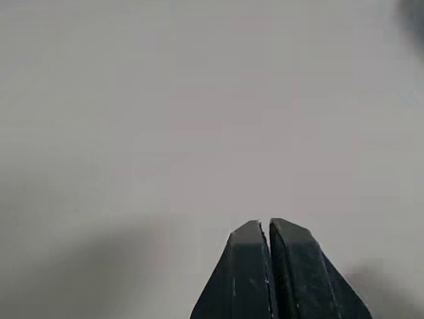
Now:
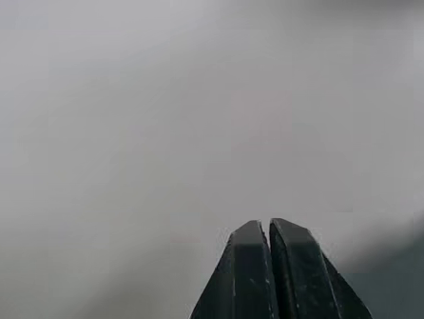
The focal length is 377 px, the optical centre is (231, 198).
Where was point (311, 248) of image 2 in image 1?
on the gripper
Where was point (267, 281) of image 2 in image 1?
on the gripper
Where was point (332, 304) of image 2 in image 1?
on the gripper
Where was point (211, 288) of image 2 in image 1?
on the gripper
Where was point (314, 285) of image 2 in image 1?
on the gripper
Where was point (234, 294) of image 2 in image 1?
on the gripper
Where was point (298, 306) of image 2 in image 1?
on the gripper
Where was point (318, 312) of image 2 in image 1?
on the gripper
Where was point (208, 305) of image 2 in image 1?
on the gripper
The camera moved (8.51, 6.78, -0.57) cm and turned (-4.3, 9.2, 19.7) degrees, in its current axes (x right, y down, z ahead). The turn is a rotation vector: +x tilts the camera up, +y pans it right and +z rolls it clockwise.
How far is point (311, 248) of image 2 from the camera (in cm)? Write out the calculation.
Same point in image 1: it moves with the camera, so can't triangulate
Depth by eye ≈ 7.5 cm
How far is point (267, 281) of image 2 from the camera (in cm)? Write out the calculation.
Same point in image 1: it moves with the camera, so can't triangulate
Depth by eye ≈ 6.8 cm
